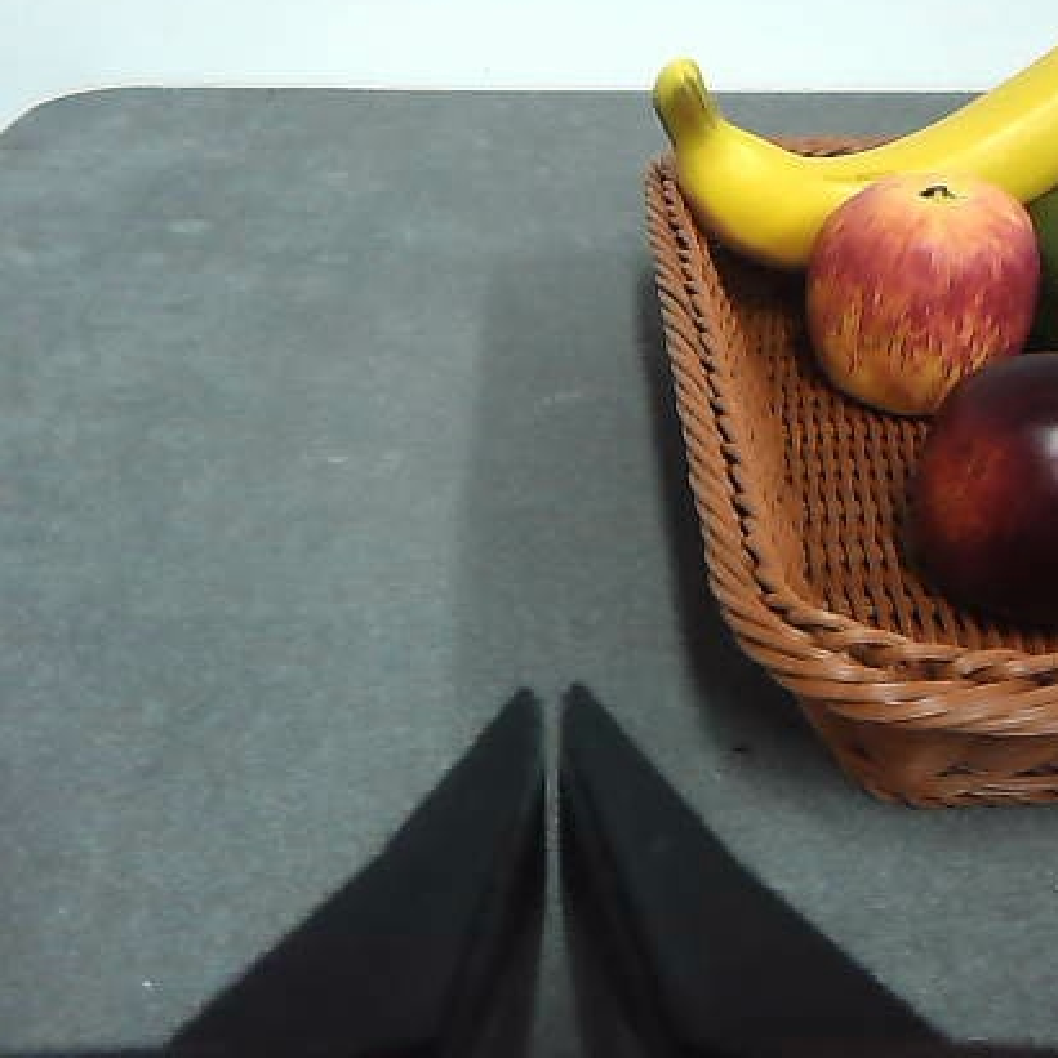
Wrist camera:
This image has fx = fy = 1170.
right or left: to end up in the horizontal centre of the frame, which way does the brown wicker basket at <948, 700> move? Answer: left
Compared with 9 cm, is the red-yellow apple narrower? Answer: Yes.
what's the camera-frame offset from the red-yellow apple at <919, 290> to the banana at <948, 140> (left/right, up/down, forward/back)? Answer in centimeters. Count left and down and forward as positive. Answer: -2.9, -5.9, 6.3
The brown wicker basket at <948, 700> is fixed in place. Closer to the camera or farther from it: which way does the red-yellow apple have to go to reach it? Answer: closer
Relative to the photo, should the banana be pushed down or up so it arrives at the plum? Answer: down
With respect to the image's vertical axis, is the red-yellow apple displaced down or up from the brown wicker basket at <948, 700>? Answer: up
which direction in depth does the plum travel to get to the banana: farther from the camera or closer to it? Answer: farther
